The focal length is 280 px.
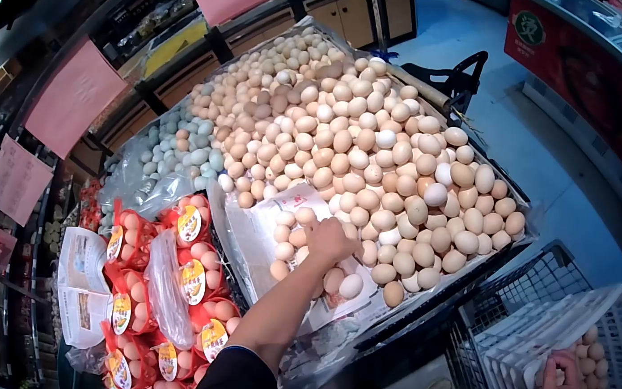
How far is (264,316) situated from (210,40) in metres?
1.755

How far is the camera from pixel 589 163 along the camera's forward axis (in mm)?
1067

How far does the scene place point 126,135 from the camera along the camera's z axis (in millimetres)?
1649

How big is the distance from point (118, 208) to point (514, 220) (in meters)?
0.939

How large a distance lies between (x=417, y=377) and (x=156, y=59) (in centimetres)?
253.4

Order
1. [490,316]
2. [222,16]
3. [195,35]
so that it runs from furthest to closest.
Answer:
[195,35], [490,316], [222,16]

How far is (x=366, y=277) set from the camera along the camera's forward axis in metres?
0.545

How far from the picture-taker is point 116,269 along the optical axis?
0.479m

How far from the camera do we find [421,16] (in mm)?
2063

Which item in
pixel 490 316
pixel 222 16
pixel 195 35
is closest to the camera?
pixel 222 16

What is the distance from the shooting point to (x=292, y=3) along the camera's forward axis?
1.567 metres

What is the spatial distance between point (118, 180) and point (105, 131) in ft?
3.778

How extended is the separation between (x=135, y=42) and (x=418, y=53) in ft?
10.314

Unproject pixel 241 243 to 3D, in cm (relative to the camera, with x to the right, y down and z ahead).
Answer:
(-16.3, 11.0, 61.5)

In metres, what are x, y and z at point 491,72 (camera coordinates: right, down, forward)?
(1.286, -0.935, 1.562)

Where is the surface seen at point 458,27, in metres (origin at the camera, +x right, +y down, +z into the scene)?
(1.293, -1.594, 1.942)

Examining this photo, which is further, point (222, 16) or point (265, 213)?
point (265, 213)

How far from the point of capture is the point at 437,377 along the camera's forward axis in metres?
0.946

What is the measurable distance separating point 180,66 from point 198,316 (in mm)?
1624

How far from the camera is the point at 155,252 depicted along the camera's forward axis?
1.748ft

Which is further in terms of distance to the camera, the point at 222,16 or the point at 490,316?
the point at 490,316

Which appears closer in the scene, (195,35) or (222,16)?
(222,16)

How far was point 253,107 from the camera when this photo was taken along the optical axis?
80.0 centimetres
